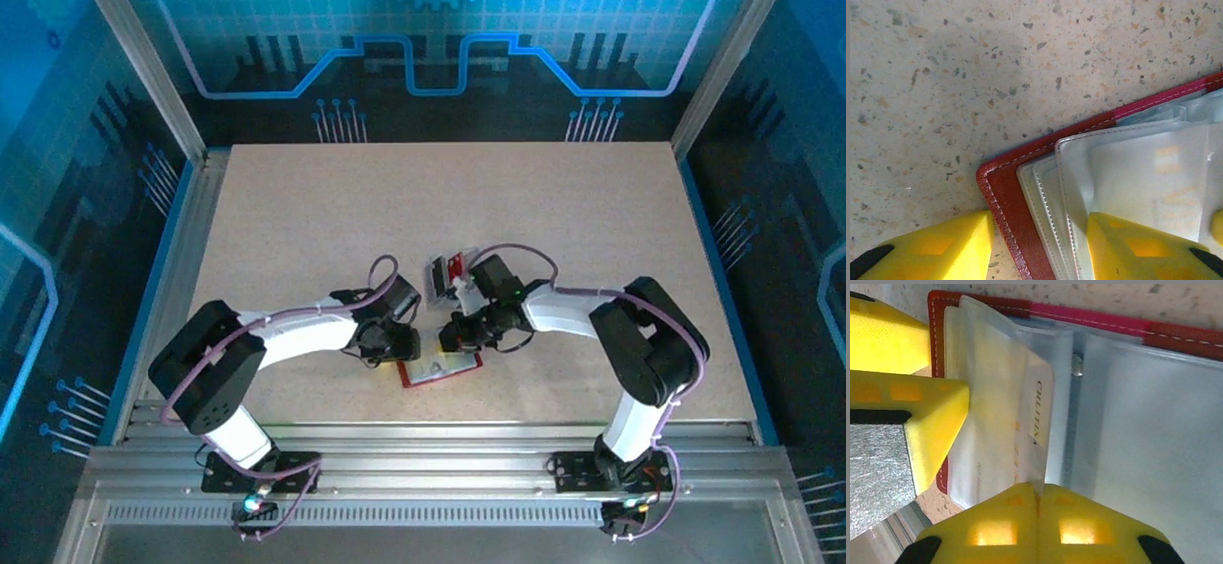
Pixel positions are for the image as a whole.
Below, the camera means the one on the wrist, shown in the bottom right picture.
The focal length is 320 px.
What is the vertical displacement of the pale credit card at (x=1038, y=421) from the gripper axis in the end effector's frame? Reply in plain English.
To line the gripper up with the pale credit card at (x=1038, y=421) in its own frame, it must move 22 mm up.
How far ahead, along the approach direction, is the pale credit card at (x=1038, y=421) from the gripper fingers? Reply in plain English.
In the gripper's forward direction, the gap from the tips to the pale credit card at (x=1038, y=421) measures 10 mm.
